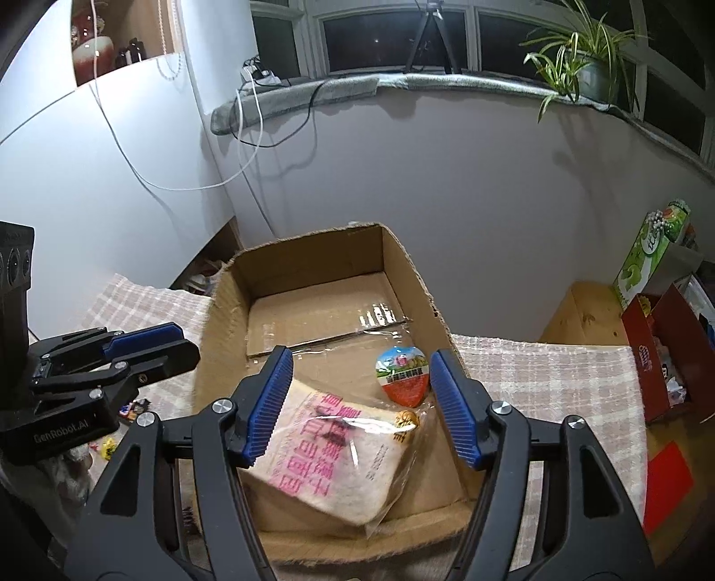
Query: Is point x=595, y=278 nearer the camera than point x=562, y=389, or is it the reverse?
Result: point x=562, y=389
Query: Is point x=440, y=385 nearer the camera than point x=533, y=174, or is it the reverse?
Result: point x=440, y=385
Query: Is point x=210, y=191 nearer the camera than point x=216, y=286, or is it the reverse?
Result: point x=216, y=286
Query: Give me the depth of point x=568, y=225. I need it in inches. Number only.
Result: 18.4
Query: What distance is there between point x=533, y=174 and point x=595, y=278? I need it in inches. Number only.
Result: 13.9
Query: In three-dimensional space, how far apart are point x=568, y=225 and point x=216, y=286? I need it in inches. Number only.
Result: 25.5
